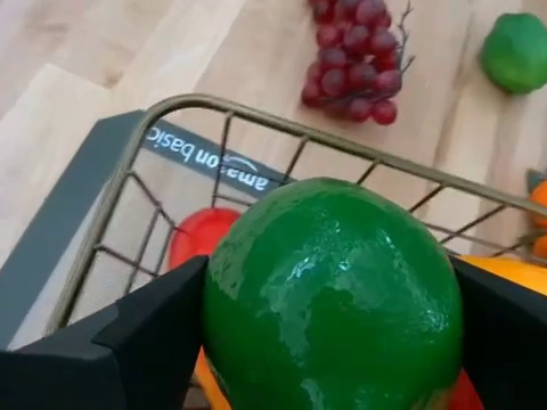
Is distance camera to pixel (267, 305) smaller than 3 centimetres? No
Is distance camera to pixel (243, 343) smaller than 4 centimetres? No
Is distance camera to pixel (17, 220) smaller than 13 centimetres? No
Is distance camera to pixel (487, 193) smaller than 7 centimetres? No
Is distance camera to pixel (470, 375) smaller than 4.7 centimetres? No
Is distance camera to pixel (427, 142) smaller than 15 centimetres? No
